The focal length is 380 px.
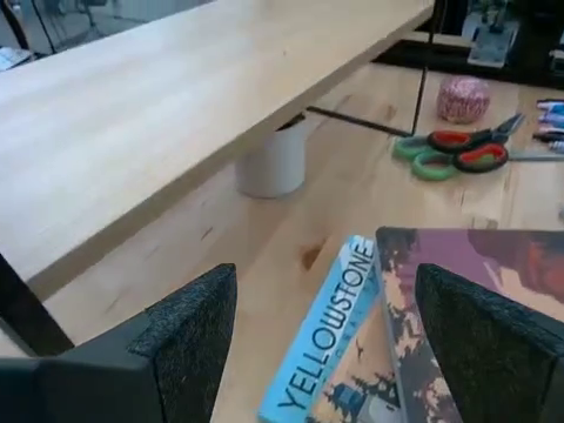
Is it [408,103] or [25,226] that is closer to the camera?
[25,226]

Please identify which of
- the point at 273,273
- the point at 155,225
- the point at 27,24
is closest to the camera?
the point at 273,273

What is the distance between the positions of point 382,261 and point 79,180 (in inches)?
7.48

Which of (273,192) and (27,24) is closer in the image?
(273,192)

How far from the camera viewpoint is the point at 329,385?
21.1cm

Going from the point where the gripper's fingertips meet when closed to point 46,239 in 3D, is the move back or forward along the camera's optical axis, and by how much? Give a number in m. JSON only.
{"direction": "forward", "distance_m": 0.032}

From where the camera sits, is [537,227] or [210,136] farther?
[537,227]

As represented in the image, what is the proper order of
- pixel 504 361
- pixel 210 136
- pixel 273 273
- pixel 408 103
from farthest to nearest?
pixel 408 103 > pixel 273 273 > pixel 210 136 > pixel 504 361

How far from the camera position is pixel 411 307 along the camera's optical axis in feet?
0.77

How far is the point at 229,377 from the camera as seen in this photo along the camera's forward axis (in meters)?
0.25

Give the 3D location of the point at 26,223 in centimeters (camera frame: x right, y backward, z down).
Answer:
(-9.8, -14.8, 0.5)

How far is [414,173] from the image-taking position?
1.305 ft

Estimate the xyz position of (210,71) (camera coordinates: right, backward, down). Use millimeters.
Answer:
(-48, -258, -94)

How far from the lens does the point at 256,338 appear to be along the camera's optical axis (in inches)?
10.52

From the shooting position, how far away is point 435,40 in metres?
0.68

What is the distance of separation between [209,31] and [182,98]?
13.4 centimetres

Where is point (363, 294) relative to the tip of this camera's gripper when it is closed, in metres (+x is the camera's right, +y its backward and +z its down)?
(0.045, -0.165, 0.040)

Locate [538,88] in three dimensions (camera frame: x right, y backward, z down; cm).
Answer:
(37.3, -53.6, -17.8)

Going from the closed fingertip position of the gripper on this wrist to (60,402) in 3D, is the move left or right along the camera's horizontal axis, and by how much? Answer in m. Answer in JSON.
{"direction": "left", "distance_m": 0.036}

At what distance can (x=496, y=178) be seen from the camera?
38.4cm

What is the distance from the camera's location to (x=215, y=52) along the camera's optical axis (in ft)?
0.94

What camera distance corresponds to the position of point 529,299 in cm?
23.6

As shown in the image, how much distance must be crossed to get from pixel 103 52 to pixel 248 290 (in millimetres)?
216

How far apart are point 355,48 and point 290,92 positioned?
0.286 ft

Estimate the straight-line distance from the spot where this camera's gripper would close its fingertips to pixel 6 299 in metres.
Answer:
0.10

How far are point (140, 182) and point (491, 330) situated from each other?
14.1 cm

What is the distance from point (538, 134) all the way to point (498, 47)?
0.20 m
